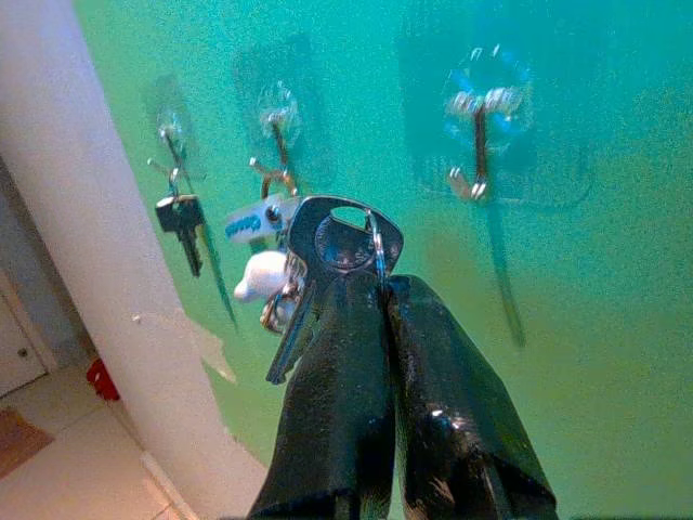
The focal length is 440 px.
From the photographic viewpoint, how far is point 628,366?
0.402 feet

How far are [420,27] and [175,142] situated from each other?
175 millimetres

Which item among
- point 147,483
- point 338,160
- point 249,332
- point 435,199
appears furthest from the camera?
point 147,483

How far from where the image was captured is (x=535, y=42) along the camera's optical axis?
0.105 meters

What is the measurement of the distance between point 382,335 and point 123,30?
25.7 cm

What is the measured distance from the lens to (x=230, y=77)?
192mm

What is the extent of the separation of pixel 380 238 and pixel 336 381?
0.053m

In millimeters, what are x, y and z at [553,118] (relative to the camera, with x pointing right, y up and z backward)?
(53, 35, -109)

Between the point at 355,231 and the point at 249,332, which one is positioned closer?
the point at 355,231

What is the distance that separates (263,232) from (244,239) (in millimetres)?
17

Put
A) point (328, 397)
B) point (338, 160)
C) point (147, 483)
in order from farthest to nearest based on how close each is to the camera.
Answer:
point (147, 483), point (338, 160), point (328, 397)

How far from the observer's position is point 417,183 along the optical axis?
0.145 metres

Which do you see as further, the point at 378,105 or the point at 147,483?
the point at 147,483

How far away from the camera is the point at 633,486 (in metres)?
0.136

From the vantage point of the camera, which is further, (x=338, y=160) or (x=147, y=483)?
(x=147, y=483)

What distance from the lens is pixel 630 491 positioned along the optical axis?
13.8cm

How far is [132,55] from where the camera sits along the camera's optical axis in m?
0.248

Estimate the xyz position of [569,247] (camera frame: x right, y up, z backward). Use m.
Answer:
(0.062, 0.003, -0.119)

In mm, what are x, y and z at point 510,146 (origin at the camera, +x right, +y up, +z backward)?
(46, 31, -119)

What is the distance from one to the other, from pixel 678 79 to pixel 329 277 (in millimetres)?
87

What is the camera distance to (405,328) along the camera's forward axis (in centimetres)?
7.6

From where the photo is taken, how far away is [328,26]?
0.475 feet
